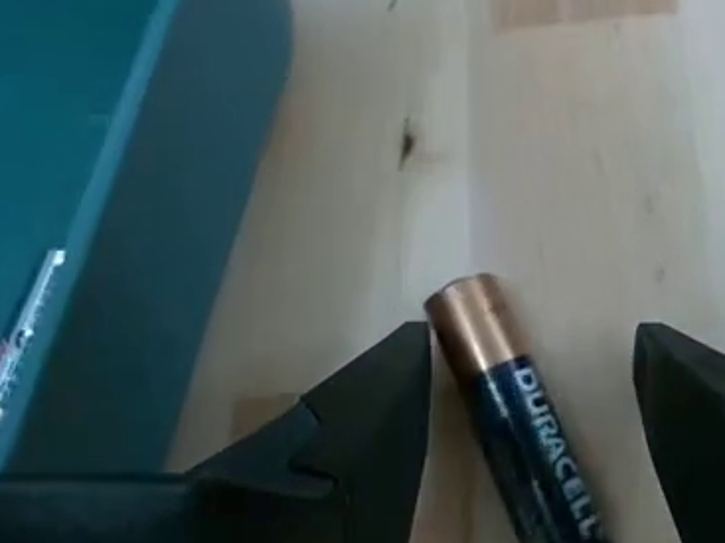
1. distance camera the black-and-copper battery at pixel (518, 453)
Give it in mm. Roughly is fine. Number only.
102
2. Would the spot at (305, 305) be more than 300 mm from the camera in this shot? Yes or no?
No.
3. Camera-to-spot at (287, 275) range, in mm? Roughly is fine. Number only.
134
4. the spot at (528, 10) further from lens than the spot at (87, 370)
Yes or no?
Yes.
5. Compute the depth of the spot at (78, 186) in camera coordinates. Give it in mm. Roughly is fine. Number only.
150
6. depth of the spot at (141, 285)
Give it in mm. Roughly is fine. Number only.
93
